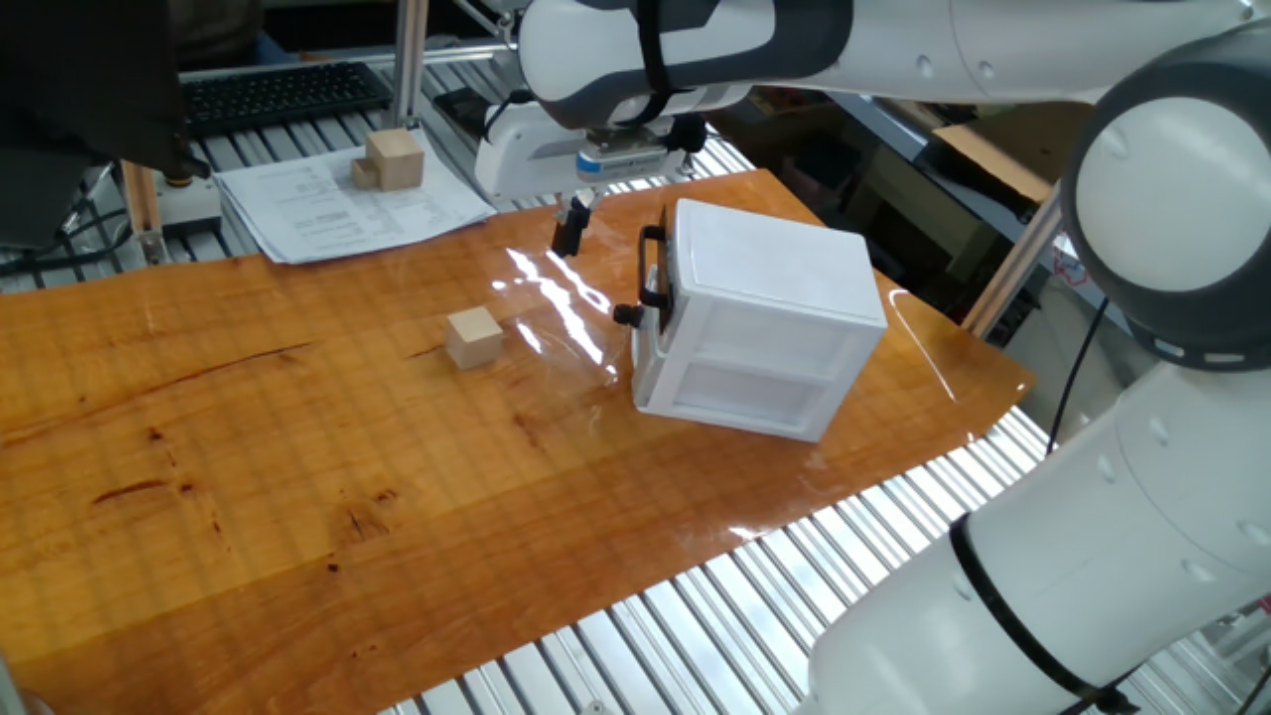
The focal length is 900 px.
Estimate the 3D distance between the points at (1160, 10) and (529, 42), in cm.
36.6
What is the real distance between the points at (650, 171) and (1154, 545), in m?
0.549
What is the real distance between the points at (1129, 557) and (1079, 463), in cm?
4.8
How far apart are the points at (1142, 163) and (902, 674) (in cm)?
29.1
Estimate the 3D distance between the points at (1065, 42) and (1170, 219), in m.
0.120
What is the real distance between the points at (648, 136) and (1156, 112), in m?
0.535
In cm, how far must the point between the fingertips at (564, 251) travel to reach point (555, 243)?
1.5
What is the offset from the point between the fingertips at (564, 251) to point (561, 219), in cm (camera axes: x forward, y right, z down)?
-4.0, -0.1, -2.5
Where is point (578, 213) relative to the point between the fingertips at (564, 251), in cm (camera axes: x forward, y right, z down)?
-4.1, 1.6, -3.0
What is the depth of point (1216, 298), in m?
0.316
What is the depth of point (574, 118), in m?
0.597
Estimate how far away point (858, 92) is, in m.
0.483
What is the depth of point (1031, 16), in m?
0.391
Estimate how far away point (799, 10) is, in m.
0.452
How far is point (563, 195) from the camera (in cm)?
80.8
